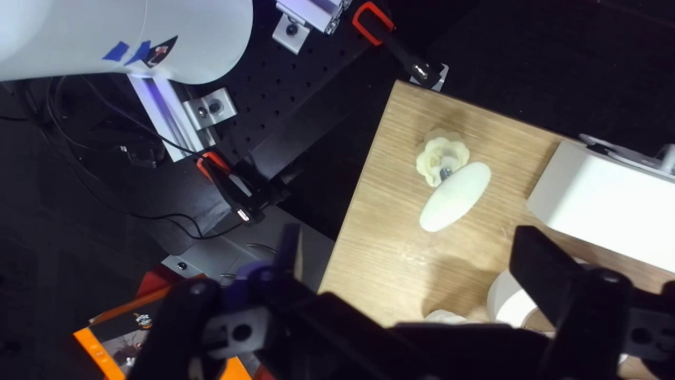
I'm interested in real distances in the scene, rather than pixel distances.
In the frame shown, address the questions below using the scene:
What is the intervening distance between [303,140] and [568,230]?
296 mm

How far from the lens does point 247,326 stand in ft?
0.37

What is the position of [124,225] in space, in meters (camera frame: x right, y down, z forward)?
(-0.856, 0.134, 1.557)

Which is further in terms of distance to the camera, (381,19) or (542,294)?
(381,19)

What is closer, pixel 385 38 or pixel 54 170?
pixel 385 38

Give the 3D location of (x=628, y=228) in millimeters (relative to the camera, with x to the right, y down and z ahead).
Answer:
(274, 34, 363)

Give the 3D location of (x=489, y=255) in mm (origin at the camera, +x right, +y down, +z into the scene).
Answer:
(181, 75, 461)

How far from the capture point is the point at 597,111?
1.18 m

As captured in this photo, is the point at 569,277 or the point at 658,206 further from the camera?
the point at 658,206

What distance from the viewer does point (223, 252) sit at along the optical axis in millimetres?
992

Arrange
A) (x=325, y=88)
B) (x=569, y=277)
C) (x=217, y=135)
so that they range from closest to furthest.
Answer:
(x=569, y=277) → (x=325, y=88) → (x=217, y=135)

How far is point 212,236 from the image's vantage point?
53.6 cm

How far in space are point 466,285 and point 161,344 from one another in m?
0.45

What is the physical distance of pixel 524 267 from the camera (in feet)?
0.50

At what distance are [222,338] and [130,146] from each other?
44.9 centimetres

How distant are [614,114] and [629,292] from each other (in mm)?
1327

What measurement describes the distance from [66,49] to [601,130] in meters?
1.38

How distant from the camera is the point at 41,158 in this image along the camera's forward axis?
152.0cm

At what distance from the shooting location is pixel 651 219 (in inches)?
14.06

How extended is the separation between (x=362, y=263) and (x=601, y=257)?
0.27 meters

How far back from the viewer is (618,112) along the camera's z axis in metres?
1.16

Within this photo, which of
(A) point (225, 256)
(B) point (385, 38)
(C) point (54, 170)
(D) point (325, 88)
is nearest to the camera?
(B) point (385, 38)

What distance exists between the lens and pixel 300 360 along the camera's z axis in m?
0.10
